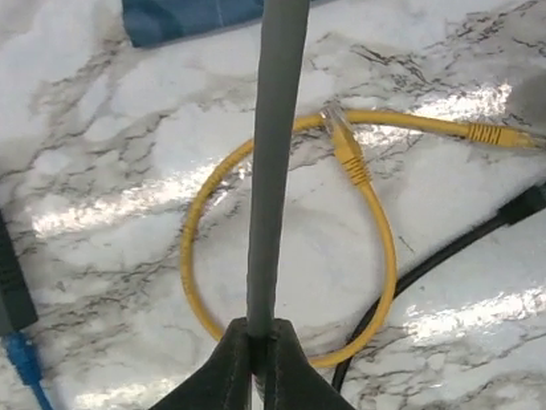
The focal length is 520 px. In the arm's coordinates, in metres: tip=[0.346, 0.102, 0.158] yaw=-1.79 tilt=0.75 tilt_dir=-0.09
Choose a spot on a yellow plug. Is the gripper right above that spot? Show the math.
Yellow plug: at (347, 149)
Spot straight below the gripper: (305, 266)
Error right in the picture ≈ 0.023 m
Error up in the picture ≈ 0.062 m
Picture right, in the arm's axes = (cos(yaw), sin(yaw)) = (cos(-1.79), sin(-1.79)) = (-0.217, -0.976)
Picture up, in the arm's axes = (-sin(yaw), cos(yaw)) = (0.976, -0.217)
Move = error right × picture right + error up × picture up = 0.023 × (-0.217, -0.976) + 0.062 × (0.976, -0.217) = (0.056, -0.036) m
New position = tip + move = (0.346, 0.102) + (0.056, -0.036) = (0.402, 0.066) m
Distance to move = √(0.056² + (-0.036)²) = 0.067 m
Lined up (within 0.02 m)? 0.067 ≥ 0.02, so no
